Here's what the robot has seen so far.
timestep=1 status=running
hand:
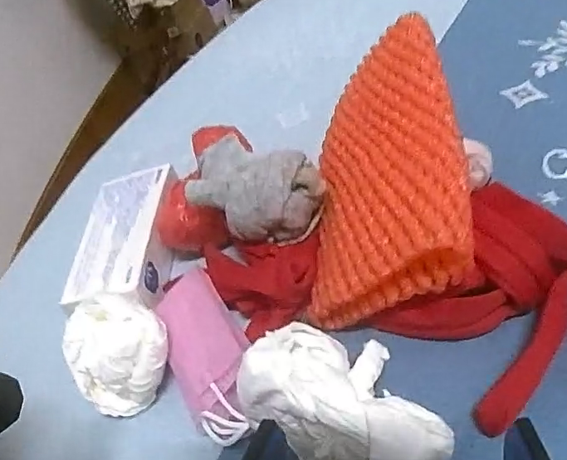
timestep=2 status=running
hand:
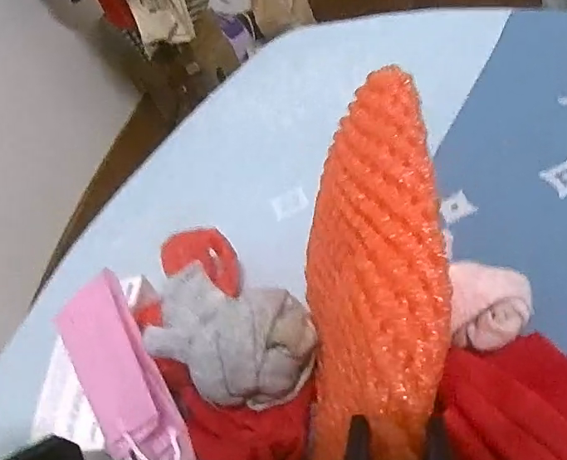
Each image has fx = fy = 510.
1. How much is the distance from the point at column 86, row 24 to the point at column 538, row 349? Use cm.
approximately 173.3 cm
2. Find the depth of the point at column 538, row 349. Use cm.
approximately 15.7 cm
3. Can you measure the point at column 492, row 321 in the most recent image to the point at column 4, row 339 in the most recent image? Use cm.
approximately 112.7 cm
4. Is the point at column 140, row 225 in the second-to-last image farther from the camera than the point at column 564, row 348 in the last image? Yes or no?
yes
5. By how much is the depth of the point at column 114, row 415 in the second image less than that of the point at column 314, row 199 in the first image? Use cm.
5.4 cm
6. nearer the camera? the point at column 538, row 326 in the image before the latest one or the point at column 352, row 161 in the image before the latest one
the point at column 538, row 326 in the image before the latest one
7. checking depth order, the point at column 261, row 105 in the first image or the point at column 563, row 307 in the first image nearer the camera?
the point at column 563, row 307 in the first image
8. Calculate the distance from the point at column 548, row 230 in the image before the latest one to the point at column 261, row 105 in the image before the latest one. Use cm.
approximately 26.7 cm
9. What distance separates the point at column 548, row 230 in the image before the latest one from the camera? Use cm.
approximately 19.2 cm
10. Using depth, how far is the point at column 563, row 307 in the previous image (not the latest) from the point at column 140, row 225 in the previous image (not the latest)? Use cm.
approximately 23.0 cm
